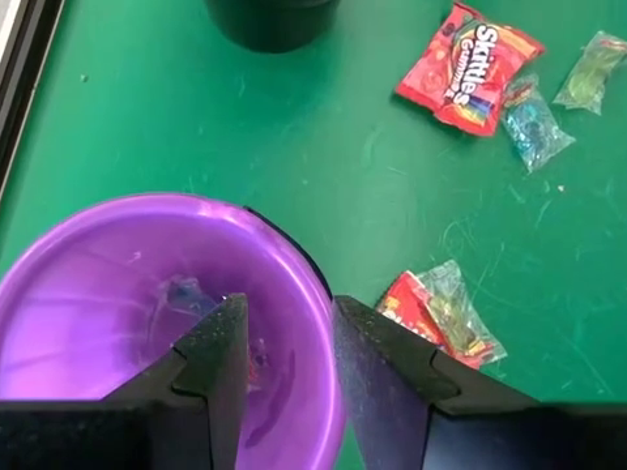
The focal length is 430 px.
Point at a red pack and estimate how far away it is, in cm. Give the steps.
Position in the image: (477, 52)
Edges: (440, 119), (496, 25)
Span in pixels = √((496 − 440)² + (119 − 25)²) = 109 px
Physical span ≈ 7.9 cm
Depth = focal length × physical span ÷ span in pixels = 430 × 7.9 ÷ 109 = 31.2 cm
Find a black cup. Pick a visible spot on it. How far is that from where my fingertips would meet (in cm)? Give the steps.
Where the fingertips would meet: at (292, 313), depth ≈ 11.0 cm
Black cup: at (271, 25), depth ≈ 29.2 cm
Forward = object depth − fingertip depth = 29.2 − 11.0 = 18.2 cm
Right of the fingertips ≈ 0.2 cm
Down from the fingertips ≈ -16.7 cm
Total distance = √(forward² + right² + down²) = √(18.2² + 0.2² + (-16.7)²) = 24.7 cm
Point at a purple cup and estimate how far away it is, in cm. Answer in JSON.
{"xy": [64, 345], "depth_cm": 24.0}
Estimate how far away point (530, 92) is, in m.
0.320
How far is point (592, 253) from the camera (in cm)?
31.2
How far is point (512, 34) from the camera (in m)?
0.310
